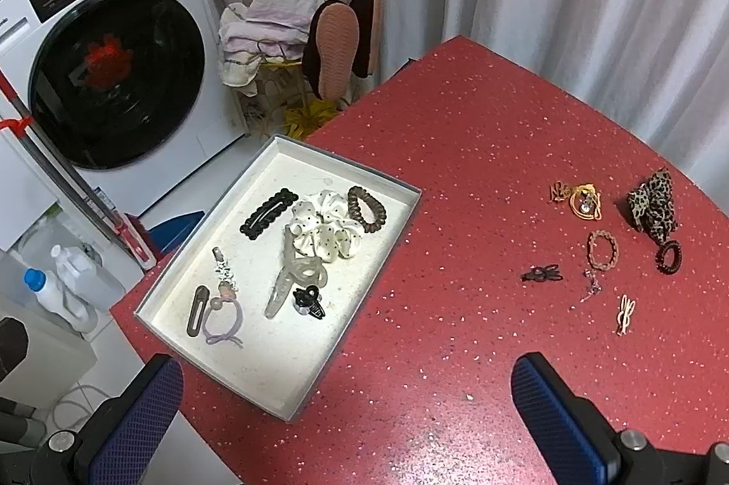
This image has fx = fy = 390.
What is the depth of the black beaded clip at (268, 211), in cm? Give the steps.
Real size ≈ 7.9 cm
Edges: (245, 234), (291, 191)
Size in the image = √((291 − 245)² + (234 − 191)²) = 63 px
Distance from the camera = focal length × real size / size in the image = 390 × 7.9 / 63 = 48.9 cm
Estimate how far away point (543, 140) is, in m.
0.526
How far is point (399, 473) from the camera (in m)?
0.332
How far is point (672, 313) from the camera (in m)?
0.381
